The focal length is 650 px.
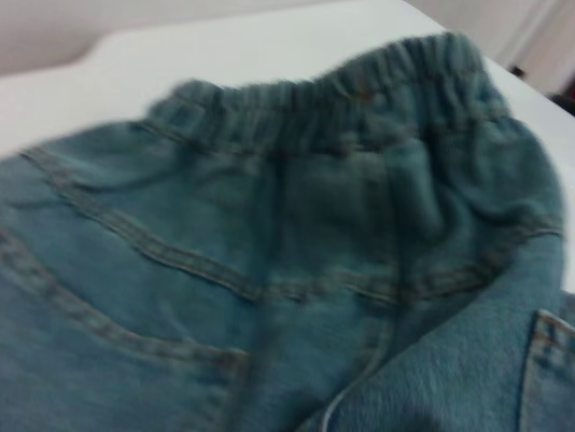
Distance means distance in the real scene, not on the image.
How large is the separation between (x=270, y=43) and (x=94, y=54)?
0.14 meters

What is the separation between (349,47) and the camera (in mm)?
524

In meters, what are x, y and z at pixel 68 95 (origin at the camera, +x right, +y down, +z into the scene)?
(-0.116, -0.064, 0.344)

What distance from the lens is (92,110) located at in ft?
1.12

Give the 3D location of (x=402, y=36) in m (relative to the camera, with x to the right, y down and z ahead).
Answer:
(0.101, -0.160, 0.586)

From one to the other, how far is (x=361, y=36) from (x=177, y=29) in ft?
0.58

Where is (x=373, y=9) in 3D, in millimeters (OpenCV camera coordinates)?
(79, -191, 608)

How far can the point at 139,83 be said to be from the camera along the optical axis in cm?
37.7

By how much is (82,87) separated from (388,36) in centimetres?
30.8

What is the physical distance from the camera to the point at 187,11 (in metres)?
0.44

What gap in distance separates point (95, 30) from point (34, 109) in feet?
0.29

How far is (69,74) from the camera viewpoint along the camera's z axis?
35.8 centimetres

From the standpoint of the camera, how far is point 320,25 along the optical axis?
1.754 ft

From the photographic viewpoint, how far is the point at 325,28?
0.54m

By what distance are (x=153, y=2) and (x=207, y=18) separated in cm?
5.9

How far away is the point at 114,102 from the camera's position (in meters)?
0.35

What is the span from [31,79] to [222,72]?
12.2 cm

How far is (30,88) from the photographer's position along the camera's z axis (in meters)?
0.34
